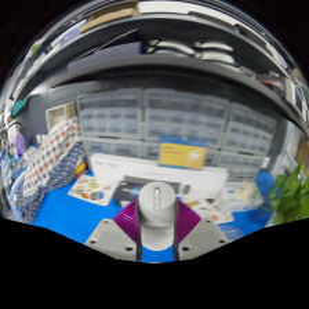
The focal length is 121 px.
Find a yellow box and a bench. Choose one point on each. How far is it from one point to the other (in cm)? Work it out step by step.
Yellow box: pixel (181, 155), depth ≈ 36.7 cm
Bench: pixel (62, 210), depth ≈ 33.0 cm
Difference in the image plane ≈ 50.2 cm
Depth difference = 36.7 − 33.0 = 3.7 cm
Distance = √(difference in the image plane² + depth difference²) = √(50.2² + 3.7²) = 50.3 cm
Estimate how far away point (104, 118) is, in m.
0.414
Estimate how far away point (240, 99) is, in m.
0.439
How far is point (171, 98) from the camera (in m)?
0.343
